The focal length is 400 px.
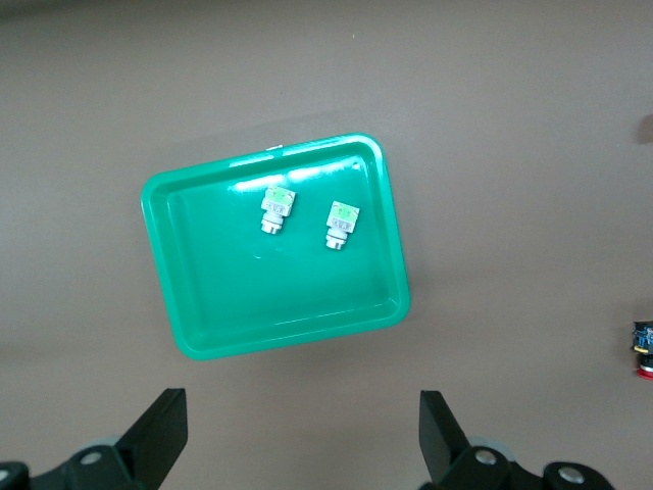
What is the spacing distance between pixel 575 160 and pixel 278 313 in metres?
0.47

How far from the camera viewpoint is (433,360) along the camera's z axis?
22.70 inches

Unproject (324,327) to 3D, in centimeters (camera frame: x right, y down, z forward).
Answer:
(-0.7, 10.8, 55.1)

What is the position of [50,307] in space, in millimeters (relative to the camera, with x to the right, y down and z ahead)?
(-414, 87, 581)

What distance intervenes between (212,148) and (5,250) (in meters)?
0.34

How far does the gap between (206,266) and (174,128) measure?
199 millimetres

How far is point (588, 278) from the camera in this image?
1.830ft

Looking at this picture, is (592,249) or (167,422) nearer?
(167,422)

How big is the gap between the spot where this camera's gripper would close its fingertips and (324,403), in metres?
0.46

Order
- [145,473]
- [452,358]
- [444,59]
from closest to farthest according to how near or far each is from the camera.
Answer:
[145,473], [444,59], [452,358]

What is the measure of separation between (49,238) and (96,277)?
0.09 meters

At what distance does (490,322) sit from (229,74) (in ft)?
1.66

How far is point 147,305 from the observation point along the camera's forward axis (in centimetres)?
57.8

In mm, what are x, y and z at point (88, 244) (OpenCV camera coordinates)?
(-350, -7, 569)

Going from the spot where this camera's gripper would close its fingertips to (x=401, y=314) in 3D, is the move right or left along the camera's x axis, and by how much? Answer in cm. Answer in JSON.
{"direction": "right", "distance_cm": 10.9}

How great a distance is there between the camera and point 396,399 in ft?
1.92

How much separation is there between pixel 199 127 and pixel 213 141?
2.8cm

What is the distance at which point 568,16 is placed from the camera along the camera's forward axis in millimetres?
520

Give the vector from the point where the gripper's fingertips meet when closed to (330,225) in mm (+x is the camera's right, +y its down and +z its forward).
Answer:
(11, -95, 364)

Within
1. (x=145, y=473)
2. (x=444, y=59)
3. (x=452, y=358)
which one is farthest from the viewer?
(x=452, y=358)

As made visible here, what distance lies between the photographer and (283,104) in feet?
1.77

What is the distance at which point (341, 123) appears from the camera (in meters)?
0.54

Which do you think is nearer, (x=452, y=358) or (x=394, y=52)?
(x=394, y=52)

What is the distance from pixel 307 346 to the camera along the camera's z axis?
0.58 metres

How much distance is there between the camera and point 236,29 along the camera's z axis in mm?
531

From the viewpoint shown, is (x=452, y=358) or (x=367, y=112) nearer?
(x=367, y=112)

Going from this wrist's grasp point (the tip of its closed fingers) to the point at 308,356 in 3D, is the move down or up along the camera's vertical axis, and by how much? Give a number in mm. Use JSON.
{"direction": "down", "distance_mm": 95}
